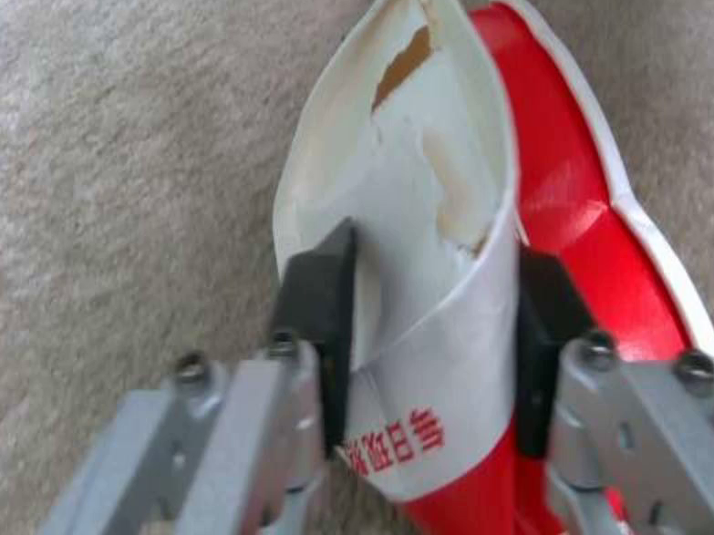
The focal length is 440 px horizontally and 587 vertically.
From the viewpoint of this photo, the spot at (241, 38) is 22.5 centimetres away.
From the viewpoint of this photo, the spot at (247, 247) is 17.0 centimetres away.
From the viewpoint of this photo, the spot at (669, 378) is 6.9 centimetres away.
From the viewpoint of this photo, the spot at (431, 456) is 10.1 centimetres away.
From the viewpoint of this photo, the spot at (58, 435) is 15.1 centimetres away.
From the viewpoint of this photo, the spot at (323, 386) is 8.7 centimetres away.
